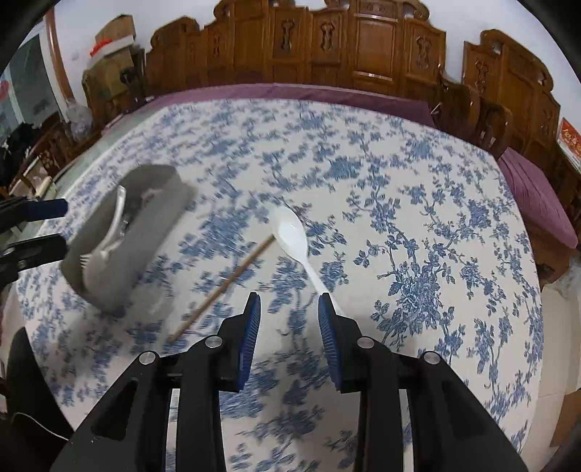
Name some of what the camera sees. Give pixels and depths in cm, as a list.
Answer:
- handle (316, 279): 21.5 cm

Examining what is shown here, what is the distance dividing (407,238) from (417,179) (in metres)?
0.128

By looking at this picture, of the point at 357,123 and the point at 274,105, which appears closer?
the point at 357,123

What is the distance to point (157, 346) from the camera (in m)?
0.182

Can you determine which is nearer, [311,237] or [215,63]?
[311,237]

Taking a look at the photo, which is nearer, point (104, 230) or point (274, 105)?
point (104, 230)

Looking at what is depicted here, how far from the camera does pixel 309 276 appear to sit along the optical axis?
220 millimetres

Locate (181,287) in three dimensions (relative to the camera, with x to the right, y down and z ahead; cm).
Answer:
(-11.7, 4.6, 22.0)

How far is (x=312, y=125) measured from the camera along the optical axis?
16.05 inches

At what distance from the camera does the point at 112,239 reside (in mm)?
249

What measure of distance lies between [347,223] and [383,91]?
39.71 inches

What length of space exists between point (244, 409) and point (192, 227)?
218mm

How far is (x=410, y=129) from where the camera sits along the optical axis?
1.315 feet

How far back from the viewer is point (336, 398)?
0.152 meters

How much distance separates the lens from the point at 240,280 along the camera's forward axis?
0.729ft

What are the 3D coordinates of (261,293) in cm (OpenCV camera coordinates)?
(-2.7, 4.7, 21.2)

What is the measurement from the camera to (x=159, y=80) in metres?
1.208

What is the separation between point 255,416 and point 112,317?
0.202m
